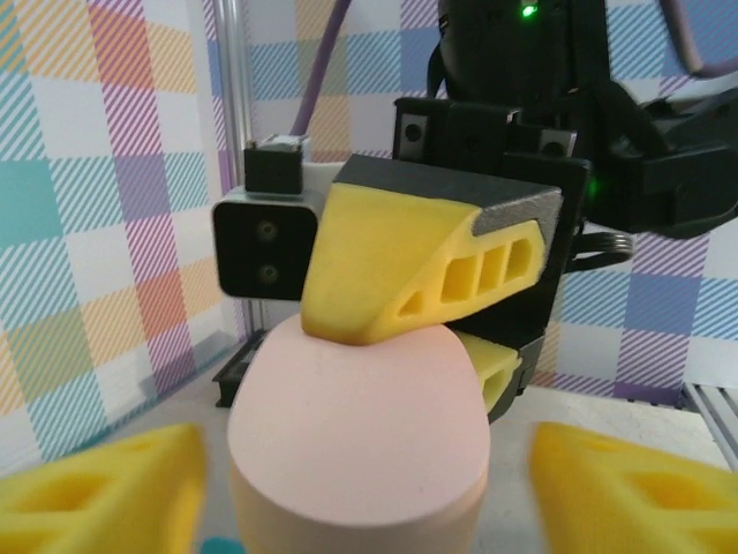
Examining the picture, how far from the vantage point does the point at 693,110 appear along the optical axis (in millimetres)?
208

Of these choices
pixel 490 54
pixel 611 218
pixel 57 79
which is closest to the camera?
pixel 490 54

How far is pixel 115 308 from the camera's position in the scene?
0.610 m

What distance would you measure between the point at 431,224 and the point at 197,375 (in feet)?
2.512

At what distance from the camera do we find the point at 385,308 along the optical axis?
0.086 meters

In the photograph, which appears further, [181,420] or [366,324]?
[181,420]

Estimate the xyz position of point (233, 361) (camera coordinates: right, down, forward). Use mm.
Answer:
(-192, 124, 673)

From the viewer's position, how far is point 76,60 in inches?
20.85

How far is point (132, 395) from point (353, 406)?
26.53 inches

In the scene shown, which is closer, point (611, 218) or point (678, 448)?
point (611, 218)

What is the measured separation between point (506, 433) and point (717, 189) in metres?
0.436

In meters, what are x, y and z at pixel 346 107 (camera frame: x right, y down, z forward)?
(-0.026, -0.279, 0.740)

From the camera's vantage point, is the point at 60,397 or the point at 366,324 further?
the point at 60,397

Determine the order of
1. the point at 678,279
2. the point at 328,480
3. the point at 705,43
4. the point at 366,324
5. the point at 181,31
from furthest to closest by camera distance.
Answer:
the point at 181,31 > the point at 678,279 > the point at 705,43 > the point at 366,324 > the point at 328,480

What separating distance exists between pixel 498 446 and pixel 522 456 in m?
0.030

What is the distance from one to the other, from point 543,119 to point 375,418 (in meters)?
0.169

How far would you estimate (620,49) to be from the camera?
590 mm

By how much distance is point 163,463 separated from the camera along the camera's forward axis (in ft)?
0.247

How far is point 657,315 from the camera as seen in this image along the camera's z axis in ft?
2.159

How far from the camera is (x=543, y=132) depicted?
0.437 ft

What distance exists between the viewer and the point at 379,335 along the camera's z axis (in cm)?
8.7

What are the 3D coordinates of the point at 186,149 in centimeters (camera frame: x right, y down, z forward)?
(-27.8, -20.4, 71.2)

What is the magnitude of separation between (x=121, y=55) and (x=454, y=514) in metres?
0.697
